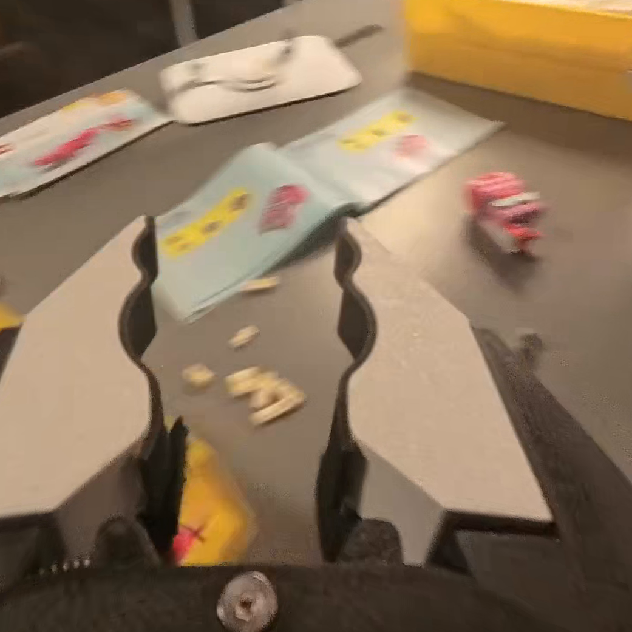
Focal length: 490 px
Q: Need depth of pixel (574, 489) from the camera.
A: ~7.3 centimetres
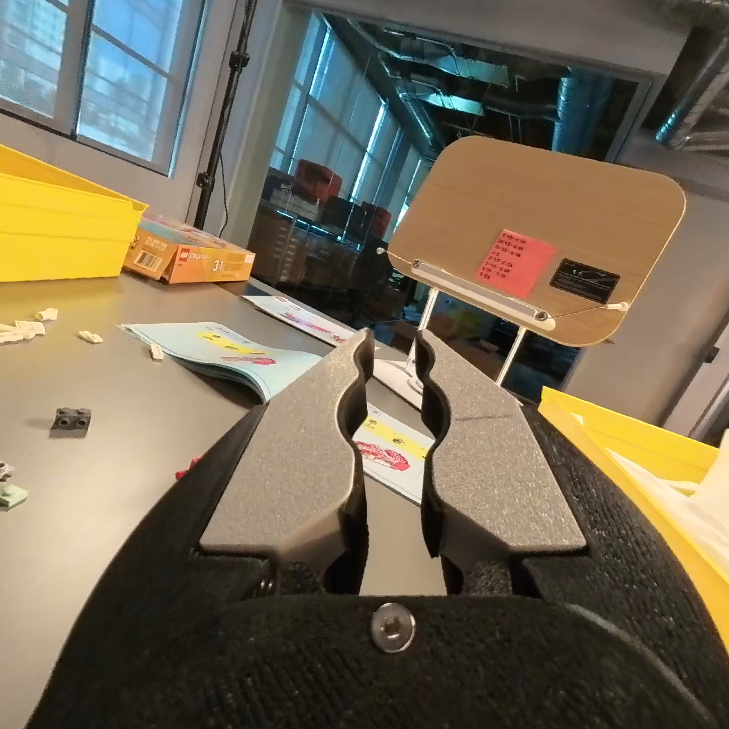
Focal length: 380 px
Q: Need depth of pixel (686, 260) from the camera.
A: ~317.8 centimetres
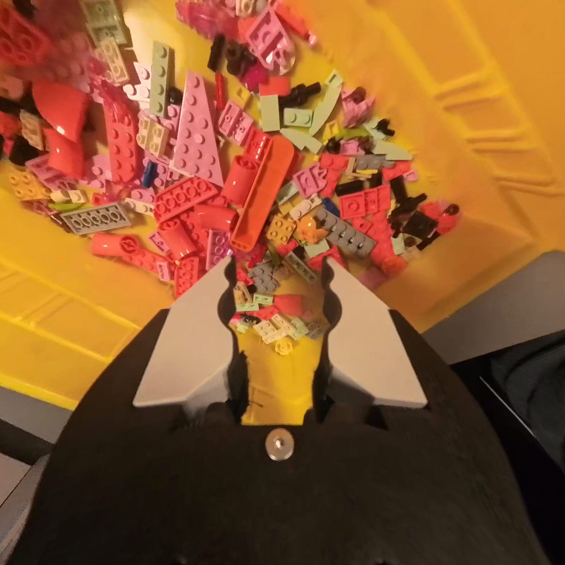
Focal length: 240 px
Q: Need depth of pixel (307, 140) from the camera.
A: ~13.6 centimetres
